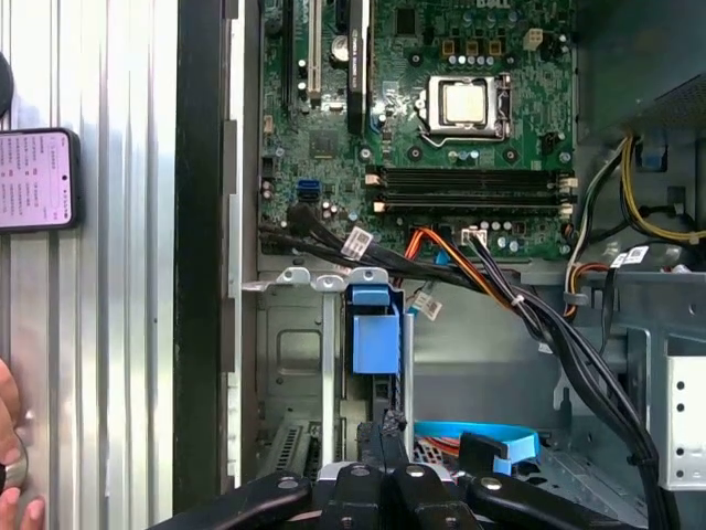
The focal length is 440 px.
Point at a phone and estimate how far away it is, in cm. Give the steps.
Location: (40, 159)
Edges: (39, 129), (39, 230)
Apparent size = 230 - 129 = 101 px
True size ≈ 7.9 cm
Depth = focal length * true size / apparent size = 440 * 7.9 / 101 = 34.4 cm
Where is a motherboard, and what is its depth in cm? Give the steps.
Location: (420, 113)
Edges: (261, 129), (571, 129)
Apparent size = 571 - 261 = 310 px
True size ≈ 24.3 cm
Depth = focal length * true size / apparent size = 440 * 24.3 / 310 = 34.5 cm
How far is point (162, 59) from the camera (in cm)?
35.3
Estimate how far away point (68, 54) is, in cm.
35.1
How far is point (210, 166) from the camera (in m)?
0.18
